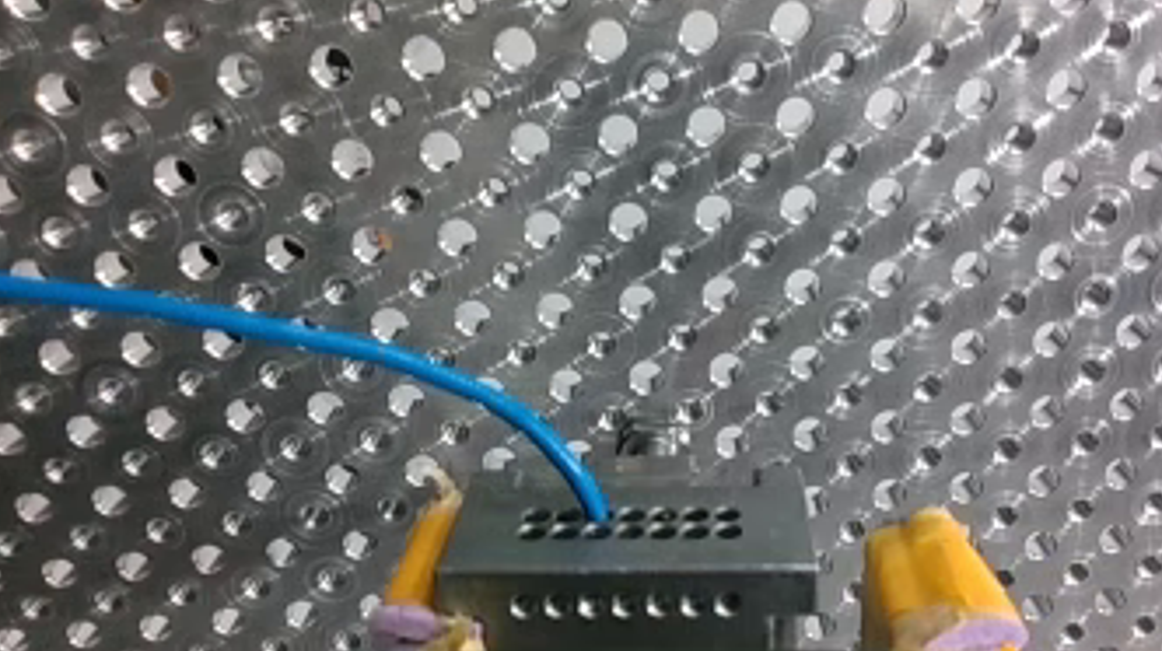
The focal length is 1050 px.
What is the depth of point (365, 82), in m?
0.23
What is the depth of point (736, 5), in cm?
22.6
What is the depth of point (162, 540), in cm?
27.7
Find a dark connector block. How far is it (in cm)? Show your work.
Position in the image: (631, 575)
Opposite edges: (439, 563), (817, 563)
Size in the image = 817 − 439 = 378 px
True size ≈ 4.7 cm
Distance from the camera = focal length × true size ÷ size in the image = 1050 × 4.7 ÷ 378 = 13.1 cm
